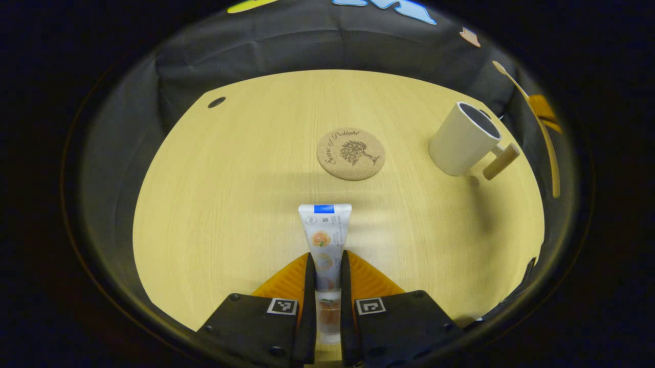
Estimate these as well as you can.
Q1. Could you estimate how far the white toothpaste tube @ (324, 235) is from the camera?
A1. The camera is 4.5 in from the white toothpaste tube @ (324, 235).

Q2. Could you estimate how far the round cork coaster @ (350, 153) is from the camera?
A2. The camera is 8.9 in from the round cork coaster @ (350, 153).

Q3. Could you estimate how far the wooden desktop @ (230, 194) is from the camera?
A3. The camera is 7.8 in from the wooden desktop @ (230, 194).

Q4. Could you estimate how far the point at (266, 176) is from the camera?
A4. The camera is 8.3 in from the point at (266, 176).

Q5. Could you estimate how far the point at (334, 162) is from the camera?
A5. The camera is 8.6 in from the point at (334, 162).

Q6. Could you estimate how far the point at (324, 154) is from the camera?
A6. The camera is 8.9 in from the point at (324, 154).

